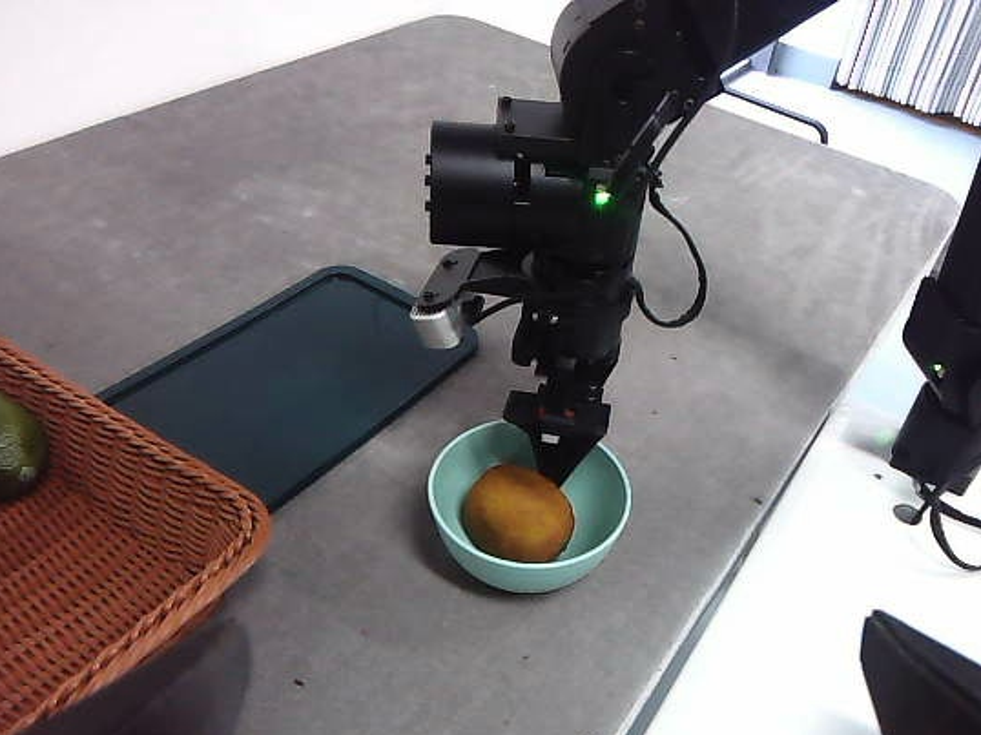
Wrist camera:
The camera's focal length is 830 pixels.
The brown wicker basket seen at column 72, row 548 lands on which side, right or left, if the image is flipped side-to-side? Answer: Right.
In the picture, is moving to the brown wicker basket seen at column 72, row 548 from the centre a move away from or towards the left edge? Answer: Towards.
